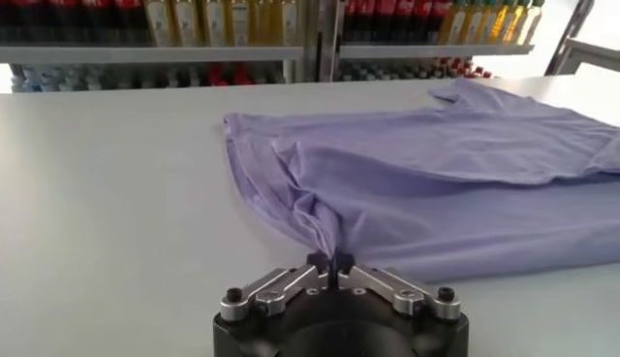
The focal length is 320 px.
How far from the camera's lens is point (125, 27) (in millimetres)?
805

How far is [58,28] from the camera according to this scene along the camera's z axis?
0.76 metres

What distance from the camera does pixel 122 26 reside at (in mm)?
805

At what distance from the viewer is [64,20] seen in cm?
76.8

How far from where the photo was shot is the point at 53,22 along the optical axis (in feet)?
2.52
